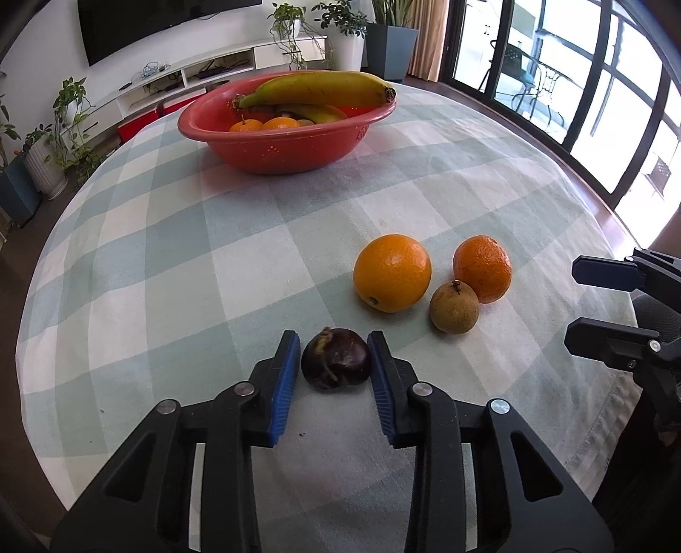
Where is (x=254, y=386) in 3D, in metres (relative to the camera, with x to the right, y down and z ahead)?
(-0.025, 0.037, 0.078)

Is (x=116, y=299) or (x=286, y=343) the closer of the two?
(x=286, y=343)

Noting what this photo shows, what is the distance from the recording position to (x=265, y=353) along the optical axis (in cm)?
12.5

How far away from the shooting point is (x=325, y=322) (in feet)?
0.442

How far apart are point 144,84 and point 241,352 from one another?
195.8 cm

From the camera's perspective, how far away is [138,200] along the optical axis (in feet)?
0.628

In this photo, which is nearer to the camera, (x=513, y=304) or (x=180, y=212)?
(x=513, y=304)

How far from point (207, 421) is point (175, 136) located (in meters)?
0.346

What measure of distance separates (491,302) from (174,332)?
0.189 metres

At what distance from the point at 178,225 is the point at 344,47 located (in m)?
2.056

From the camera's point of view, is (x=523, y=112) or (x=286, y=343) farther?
(x=523, y=112)

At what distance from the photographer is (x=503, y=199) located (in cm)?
19.7

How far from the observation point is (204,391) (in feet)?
0.363

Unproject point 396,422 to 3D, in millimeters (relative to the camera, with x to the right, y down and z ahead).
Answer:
(19, 45, 67)

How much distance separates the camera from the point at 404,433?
0.207 feet

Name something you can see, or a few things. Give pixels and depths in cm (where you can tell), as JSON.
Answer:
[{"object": "small brown fruit", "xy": [453, 306], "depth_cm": 11.5}, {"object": "red bowl", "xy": [221, 128]}, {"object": "mandarin", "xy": [483, 268], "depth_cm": 11.9}, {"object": "dark purple fruit", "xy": [335, 358], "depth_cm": 10.2}]

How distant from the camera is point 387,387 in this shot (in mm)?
81

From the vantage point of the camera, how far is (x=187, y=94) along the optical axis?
134.2cm
